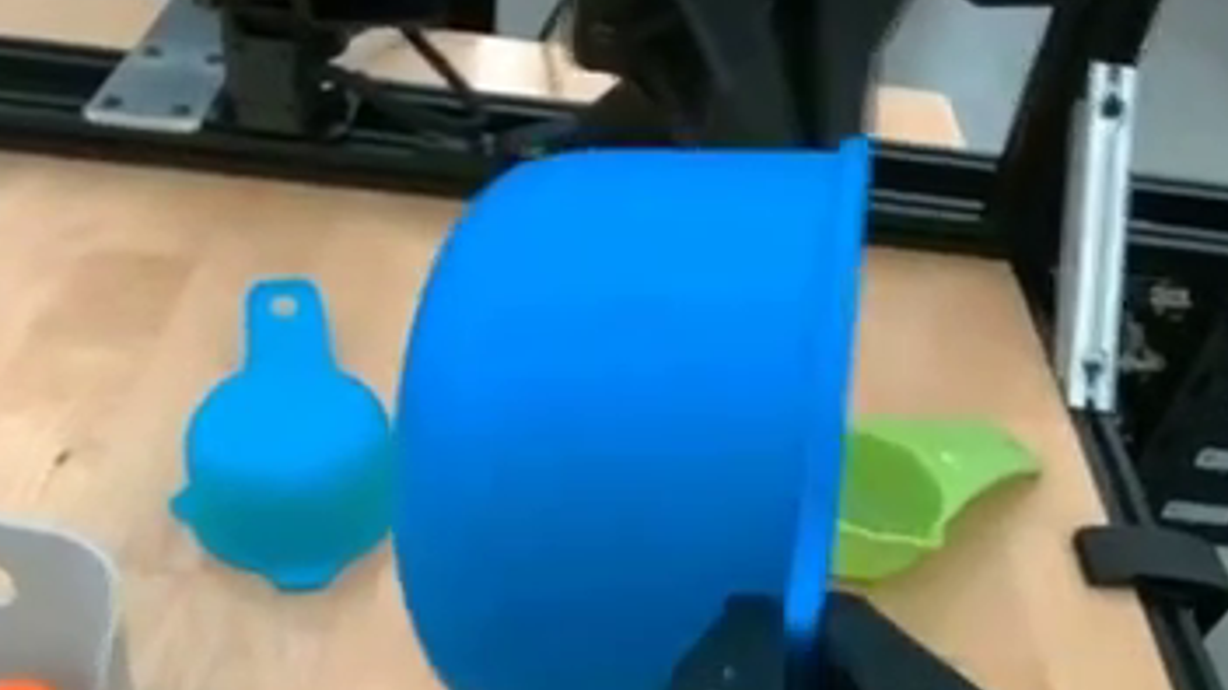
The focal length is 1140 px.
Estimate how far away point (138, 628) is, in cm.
34.4
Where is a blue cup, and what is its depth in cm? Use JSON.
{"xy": [638, 316], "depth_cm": 11.5}
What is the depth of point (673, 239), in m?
0.120
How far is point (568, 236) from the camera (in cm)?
12.2
